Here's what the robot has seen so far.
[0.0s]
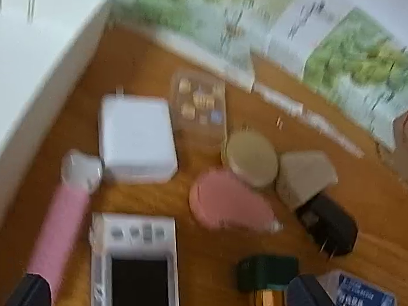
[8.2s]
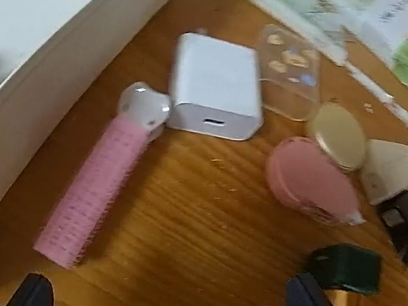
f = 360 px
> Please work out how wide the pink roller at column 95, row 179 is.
Just about 2.3 centimetres.
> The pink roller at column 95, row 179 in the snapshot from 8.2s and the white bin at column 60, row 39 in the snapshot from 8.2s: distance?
Around 7.2 centimetres.
